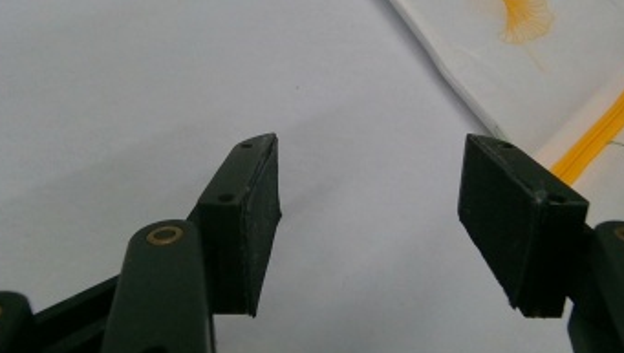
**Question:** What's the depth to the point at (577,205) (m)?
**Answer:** 0.070 m

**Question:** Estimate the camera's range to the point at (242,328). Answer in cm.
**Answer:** 13.4 cm

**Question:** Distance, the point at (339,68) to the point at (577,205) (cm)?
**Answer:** 12.1 cm

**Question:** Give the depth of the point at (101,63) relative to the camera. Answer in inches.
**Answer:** 5.9 in

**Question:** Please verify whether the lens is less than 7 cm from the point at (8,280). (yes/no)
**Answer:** no

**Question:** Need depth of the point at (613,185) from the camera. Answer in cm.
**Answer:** 19.0 cm

